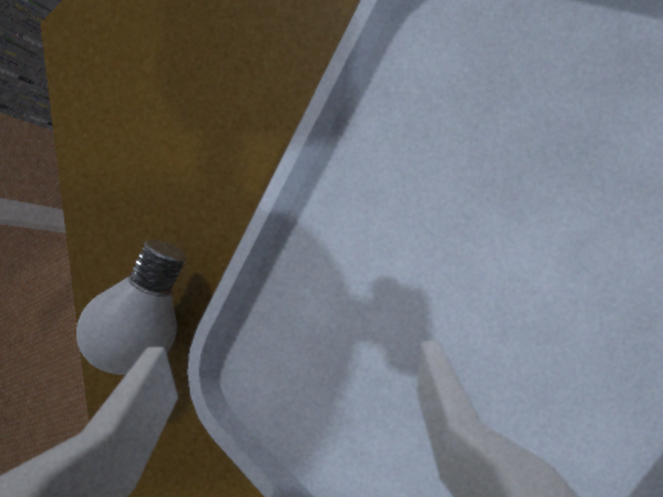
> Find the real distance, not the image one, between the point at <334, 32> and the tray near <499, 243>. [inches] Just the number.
4.0
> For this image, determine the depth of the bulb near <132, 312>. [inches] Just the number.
5.8
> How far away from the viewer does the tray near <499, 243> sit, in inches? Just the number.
4.4
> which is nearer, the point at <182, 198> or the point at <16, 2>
point at <182, 198>
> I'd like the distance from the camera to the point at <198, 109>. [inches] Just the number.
7.2
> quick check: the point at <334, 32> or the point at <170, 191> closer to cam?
point at <334, 32>
